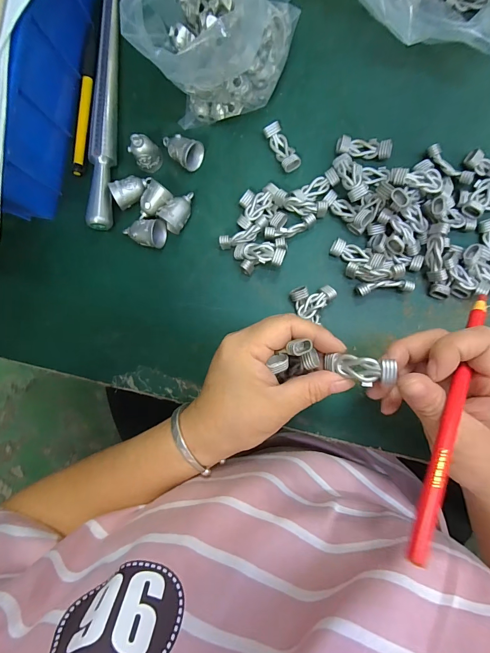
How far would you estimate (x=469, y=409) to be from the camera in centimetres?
20.0

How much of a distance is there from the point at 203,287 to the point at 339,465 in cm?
19.8

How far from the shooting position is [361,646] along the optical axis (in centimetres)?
15.5

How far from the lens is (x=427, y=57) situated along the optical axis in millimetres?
299

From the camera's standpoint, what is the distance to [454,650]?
162 mm

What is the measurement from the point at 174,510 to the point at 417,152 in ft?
1.11

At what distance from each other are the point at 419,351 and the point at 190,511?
17.1 cm

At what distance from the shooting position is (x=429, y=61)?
29.8 cm

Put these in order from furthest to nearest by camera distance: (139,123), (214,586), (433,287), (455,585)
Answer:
(139,123), (433,287), (455,585), (214,586)

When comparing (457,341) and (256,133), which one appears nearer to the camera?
(457,341)

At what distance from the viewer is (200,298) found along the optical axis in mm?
306

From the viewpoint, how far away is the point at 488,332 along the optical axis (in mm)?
189

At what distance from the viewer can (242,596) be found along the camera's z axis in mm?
167

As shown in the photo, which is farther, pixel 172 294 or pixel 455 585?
pixel 172 294

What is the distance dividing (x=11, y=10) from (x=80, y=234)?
0.16 metres

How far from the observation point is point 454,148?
0.953 ft

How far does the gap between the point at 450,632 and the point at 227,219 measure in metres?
0.31

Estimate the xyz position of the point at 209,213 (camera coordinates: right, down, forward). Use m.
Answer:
(-0.032, -0.104, 0.308)

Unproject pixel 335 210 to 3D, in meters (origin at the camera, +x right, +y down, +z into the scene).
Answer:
(0.079, -0.102, 0.293)

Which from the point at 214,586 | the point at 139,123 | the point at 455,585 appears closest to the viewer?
the point at 214,586

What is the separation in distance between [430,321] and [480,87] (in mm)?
213

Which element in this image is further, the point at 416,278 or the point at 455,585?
the point at 416,278

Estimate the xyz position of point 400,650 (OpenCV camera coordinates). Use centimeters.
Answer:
(7.4, 15.5, 15.9)
